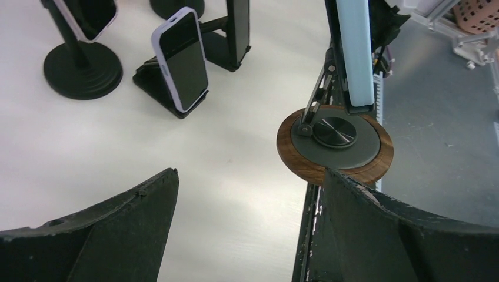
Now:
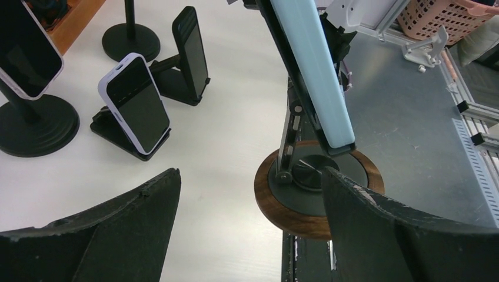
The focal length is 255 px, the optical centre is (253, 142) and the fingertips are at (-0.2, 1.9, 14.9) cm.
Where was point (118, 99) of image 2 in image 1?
[167, 51]
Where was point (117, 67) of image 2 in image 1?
[171, 20]
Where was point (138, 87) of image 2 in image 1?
[186, 43]
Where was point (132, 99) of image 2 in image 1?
[179, 54]
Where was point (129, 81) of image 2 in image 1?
[179, 35]
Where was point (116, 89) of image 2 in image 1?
[167, 40]
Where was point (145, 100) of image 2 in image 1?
[190, 56]
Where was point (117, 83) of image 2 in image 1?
[169, 35]
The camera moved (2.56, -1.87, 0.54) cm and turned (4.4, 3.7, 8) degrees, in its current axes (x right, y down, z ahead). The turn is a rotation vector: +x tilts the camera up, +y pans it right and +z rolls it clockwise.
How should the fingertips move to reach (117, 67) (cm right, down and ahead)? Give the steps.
Same point in image 1: (171, 20)
Lens distortion: small
Without the rotation = (171, 20) rotated by (-4.4, -3.7, -8) degrees = (140, 54)
Parallax in x = 140 - 117 = 23 px
Pixels from centre = 140 - 253 = -113 px
Depth = (focal length * move right - pixels from centre * move ahead) / parallax = (255 * 2.56 - (-113) * 0.54) / 23 = (652.8 - (-61.02)) / 23 = 713.82 / 23 = 31.0 cm
Right of the camera = (x - centre x) * depth / focal length = (117 - 253) * 31.0 / 255 = -16.5 cm
Down from the camera = (y - centre y) * depth / focal length = (67 - 142) * 31.0 / 255 = -9.1 cm
From the fingertips = (right, down, depth) - fingertips = (-16.5, -9.1, 31.0) - (-0.2, 1.9, 14.9) = (-16.3, -11.0, 16.1) cm
Between the fingers? no
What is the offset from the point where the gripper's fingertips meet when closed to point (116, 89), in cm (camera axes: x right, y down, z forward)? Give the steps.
Same point in image 1: (167, 40)
Lens distortion: small
Without the rotation = (167, 40) rotated by (-4.4, -3.7, -8) degrees = (139, 74)
Parallax in x = 139 - 116 = 23 px
Pixels from centre = 139 - 253 = -114 px
Depth = (focal length * move right - pixels from centre * move ahead) / parallax = (255 * 2.56 - (-114) * 0.54) / 23 = (652.8 - (-61.56)) / 23 = 714.36 / 23 = 31.1 cm
Right of the camera = (x - centre x) * depth / focal length = (116 - 253) * 31.1 / 255 = -16.7 cm
Down from the camera = (y - centre y) * depth / focal length = (89 - 142) * 31.1 / 255 = -6.5 cm
From the fingertips = (right, down, depth) - fingertips = (-16.7, -6.5, 31.1) - (-0.2, 1.9, 14.9) = (-16.5, -8.4, 16.2) cm
Between the fingers? no
